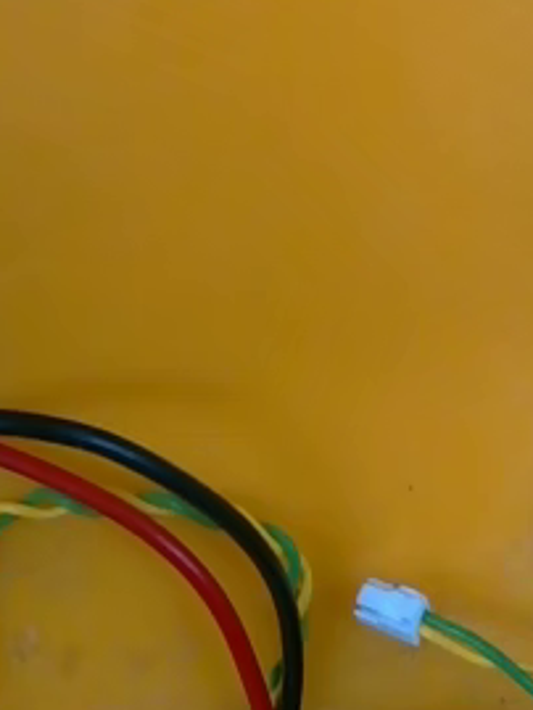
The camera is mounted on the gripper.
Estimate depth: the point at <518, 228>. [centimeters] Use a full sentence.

The point at <518, 228> sits 8.5 cm from the camera.

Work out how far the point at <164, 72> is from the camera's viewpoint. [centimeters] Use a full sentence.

The image puts the point at <164, 72> at a depth of 8.1 cm.

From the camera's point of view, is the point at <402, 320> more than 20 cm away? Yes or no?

no

